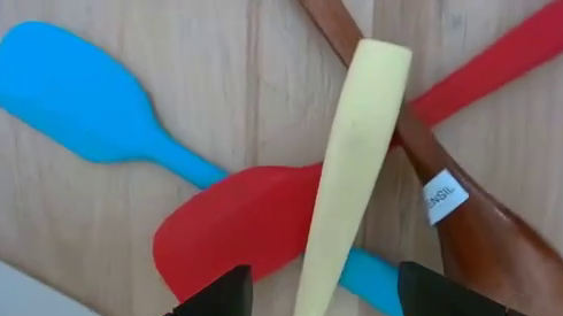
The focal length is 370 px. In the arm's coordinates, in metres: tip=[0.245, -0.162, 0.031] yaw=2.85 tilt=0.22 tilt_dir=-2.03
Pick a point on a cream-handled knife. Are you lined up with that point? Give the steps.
Cream-handled knife: pixel (345, 189)
Going straight down, the gripper lands at: (320, 271)
Gap right in the image ≈ 0.007 m
Gap up in the image ≈ 0.026 m
Image right, in the arm's axes = (cos(yaw), sin(yaw)) = (cos(2.85), sin(2.85)) = (-0.958, 0.287)
Image up, in the arm's axes = (-sin(yaw), cos(yaw)) = (-0.287, -0.958)
Move = gap right × image right + gap up × image up = 0.007 × (-0.958, 0.287) + 0.026 × (-0.287, -0.958) = (-0.014, -0.023) m
New position = tip + move = (0.245, -0.162) + (-0.014, -0.023) = (0.231, -0.185) m
Distance to move = √((-0.014)² + (-0.023)²) = 0.027 m
Lined up (within 0.02 m)? 0.027 ≥ 0.02, so no
